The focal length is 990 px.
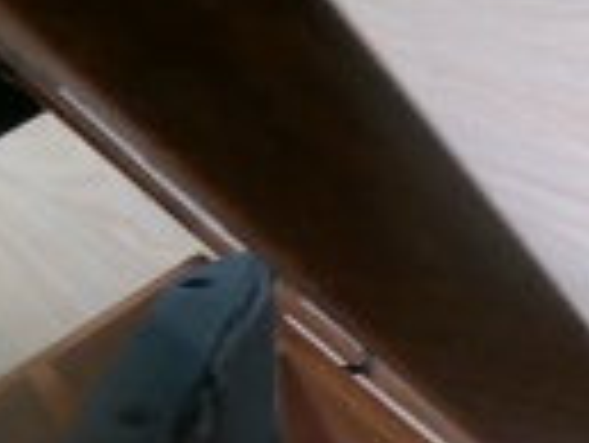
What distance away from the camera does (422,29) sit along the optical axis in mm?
549

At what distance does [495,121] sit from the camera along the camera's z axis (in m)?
0.45

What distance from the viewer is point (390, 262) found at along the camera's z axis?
5.5 centimetres

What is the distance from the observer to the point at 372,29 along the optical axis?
570 mm

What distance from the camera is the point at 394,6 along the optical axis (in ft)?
1.91

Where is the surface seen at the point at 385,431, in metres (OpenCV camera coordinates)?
(0.024, 0.055, 0.256)

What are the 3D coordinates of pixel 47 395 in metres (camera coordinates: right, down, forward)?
(-0.074, 0.053, 0.313)

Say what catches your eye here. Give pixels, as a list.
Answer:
- lid (216, 61)

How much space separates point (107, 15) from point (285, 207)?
13 mm

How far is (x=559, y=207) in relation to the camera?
38.5cm

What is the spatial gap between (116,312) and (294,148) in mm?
294

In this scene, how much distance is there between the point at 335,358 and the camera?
28.0 centimetres

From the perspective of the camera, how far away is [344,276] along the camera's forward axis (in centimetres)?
5.5
